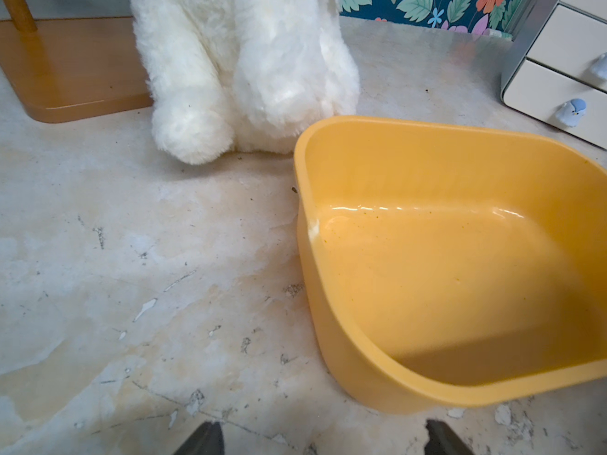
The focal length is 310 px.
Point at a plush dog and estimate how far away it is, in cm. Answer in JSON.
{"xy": [246, 57], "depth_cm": 14.7}
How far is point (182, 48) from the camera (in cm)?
17.7
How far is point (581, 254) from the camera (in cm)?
24.0
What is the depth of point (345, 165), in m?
0.212
